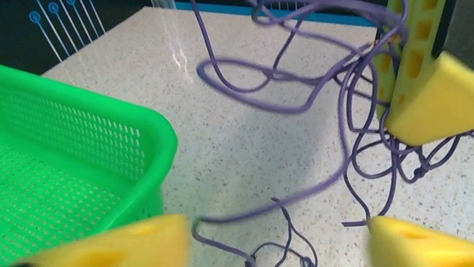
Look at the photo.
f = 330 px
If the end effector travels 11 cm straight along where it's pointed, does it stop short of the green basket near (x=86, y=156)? yes
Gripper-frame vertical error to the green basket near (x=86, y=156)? 13.9 cm down
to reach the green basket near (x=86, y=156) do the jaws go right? no
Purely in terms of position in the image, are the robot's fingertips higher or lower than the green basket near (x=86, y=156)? lower
